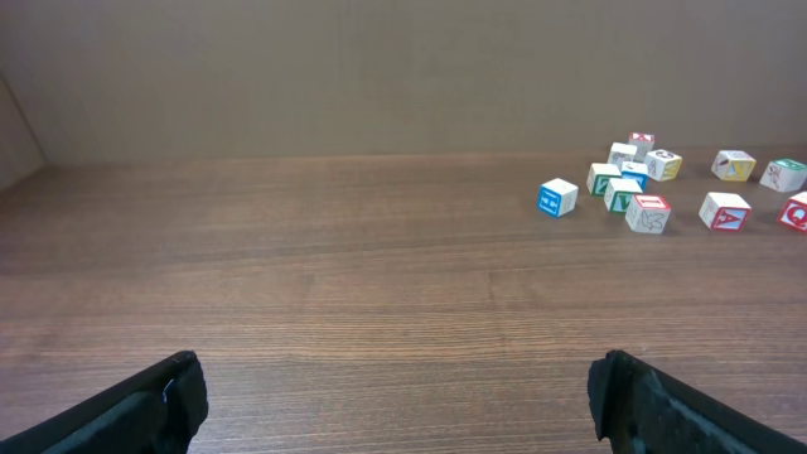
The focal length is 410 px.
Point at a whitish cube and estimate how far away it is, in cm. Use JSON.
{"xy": [648, 209], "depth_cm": 42.2}
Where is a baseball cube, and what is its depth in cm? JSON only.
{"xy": [724, 213], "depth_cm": 42.6}
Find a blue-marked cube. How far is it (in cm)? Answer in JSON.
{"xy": [634, 169], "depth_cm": 49.7}
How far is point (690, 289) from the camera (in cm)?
36.1
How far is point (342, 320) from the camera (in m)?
0.341
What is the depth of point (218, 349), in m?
0.318
